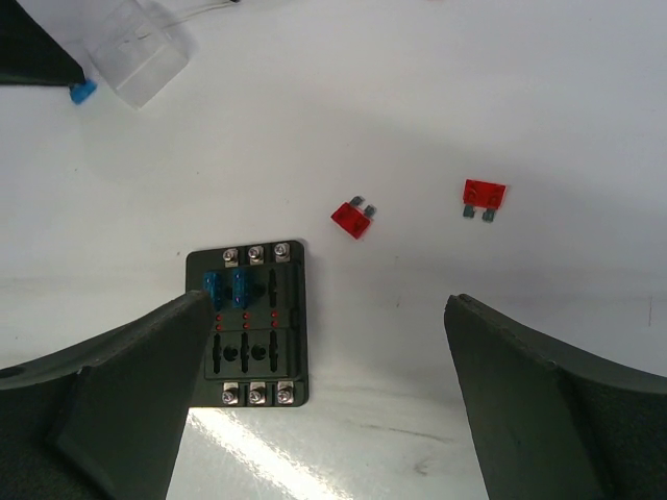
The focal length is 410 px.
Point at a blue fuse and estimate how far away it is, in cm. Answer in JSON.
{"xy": [242, 286], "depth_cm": 19.7}
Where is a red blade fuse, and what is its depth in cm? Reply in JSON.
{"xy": [480, 195], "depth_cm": 20.3}
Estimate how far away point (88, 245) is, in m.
0.262
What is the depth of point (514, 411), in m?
0.095
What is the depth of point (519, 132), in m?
0.207
